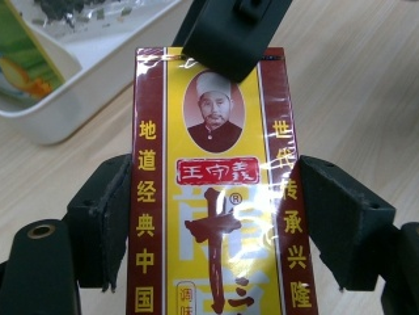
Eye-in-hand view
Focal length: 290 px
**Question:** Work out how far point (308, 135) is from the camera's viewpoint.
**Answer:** 22.7 centimetres

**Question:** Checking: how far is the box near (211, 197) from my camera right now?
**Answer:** 8.2 centimetres

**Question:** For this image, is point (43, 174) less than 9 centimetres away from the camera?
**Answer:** no

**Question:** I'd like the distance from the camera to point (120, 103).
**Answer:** 24.4 centimetres

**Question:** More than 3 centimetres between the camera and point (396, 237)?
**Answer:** yes

